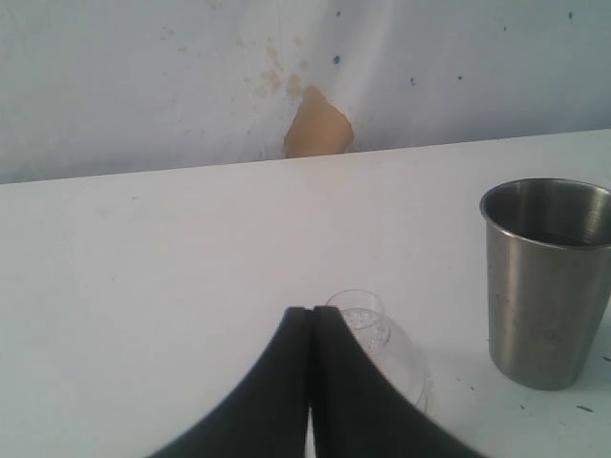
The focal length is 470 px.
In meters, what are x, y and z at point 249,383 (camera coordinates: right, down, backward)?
(-0.009, 0.030, -0.080)

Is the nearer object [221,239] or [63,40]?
[221,239]

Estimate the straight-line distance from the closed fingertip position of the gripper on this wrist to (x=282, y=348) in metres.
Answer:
0.028

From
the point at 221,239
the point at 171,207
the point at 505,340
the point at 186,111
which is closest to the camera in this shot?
the point at 505,340

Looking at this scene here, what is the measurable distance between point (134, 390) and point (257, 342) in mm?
99

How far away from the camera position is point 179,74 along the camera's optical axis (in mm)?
691

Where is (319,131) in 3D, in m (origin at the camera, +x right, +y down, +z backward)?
(0.024, -0.121, -0.742)

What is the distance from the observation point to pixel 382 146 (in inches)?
29.87

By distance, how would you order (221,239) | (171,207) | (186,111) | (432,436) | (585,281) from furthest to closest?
(186,111) > (171,207) > (221,239) > (585,281) > (432,436)

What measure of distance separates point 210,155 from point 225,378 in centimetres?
46.5

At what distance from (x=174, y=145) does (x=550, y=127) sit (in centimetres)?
59.5

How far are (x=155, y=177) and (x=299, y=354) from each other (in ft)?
2.208

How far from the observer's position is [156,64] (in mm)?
683

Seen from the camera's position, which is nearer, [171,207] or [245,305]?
[245,305]

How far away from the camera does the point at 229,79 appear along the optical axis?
0.696 meters

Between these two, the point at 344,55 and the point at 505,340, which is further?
the point at 344,55

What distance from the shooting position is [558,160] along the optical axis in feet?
2.079

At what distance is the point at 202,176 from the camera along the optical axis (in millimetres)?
706

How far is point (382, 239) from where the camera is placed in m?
0.508

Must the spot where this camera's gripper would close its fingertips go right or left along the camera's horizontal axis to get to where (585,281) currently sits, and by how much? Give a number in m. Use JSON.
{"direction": "right", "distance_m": 0.158}

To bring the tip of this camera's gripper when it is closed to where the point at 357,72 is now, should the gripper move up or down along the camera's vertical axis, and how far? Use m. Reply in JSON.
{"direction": "up", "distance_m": 0.231}

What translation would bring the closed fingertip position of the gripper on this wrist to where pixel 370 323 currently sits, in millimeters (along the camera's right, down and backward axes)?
(45, 50, -211)

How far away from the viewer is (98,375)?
1.231 feet

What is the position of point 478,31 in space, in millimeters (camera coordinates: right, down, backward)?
(246, -249, -667)

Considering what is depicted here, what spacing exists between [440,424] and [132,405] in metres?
0.217

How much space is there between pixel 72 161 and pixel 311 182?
1.319ft

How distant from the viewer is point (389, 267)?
461 millimetres
